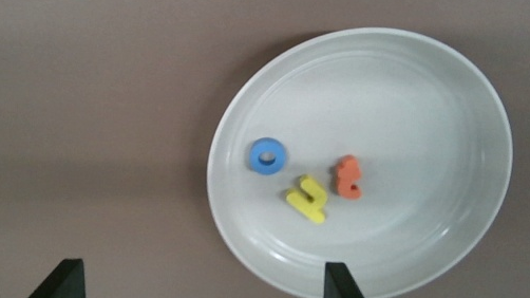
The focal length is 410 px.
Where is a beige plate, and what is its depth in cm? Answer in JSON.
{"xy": [423, 90], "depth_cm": 26.5}
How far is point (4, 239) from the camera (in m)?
0.319
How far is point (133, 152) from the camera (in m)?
0.293
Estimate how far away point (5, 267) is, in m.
0.328
